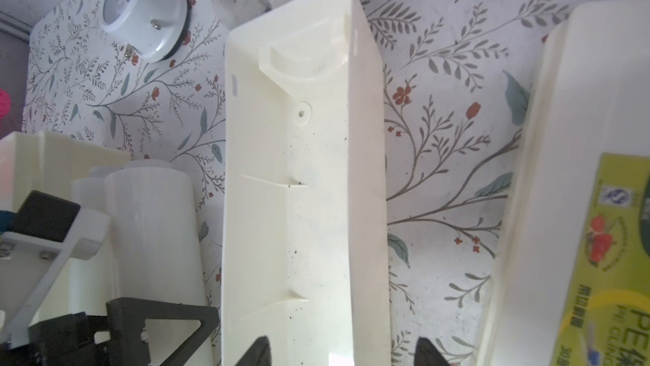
In the plane normal to the approach direction, the tool must move to align with the yellow-green label seen at x=624, y=274 by 0.114 m to the right and 0.022 m up.
The planar move that aligns the end effector with the plastic wrap roll seen at x=149, y=194 is 0.168 m to the left and 0.005 m up.
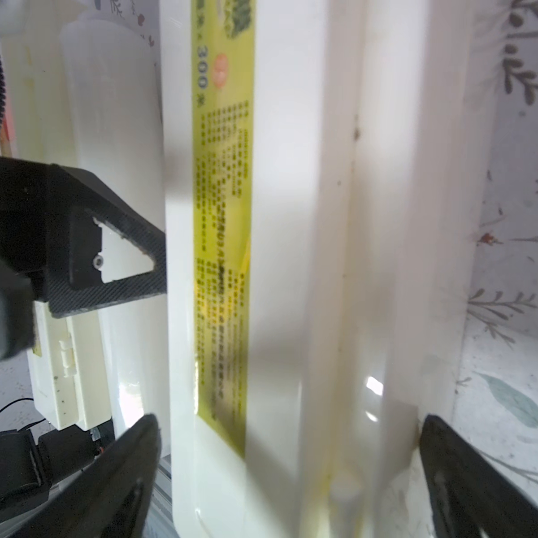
In the plane normal to the approach direction, the tool must move to align with the yellow-green label seen at x=223, y=19 by 0.020 m to the left and 0.108 m up.
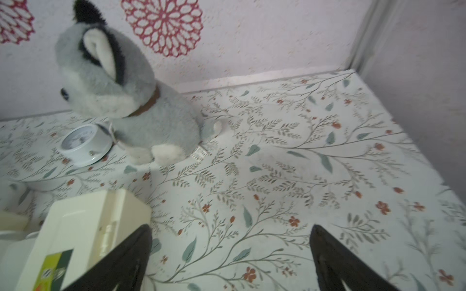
In the plane normal to the approach direction, the tool must move to align with the yellow-green label seen at x=51, y=276 by 0.182 m to the left and 0.099 m down.
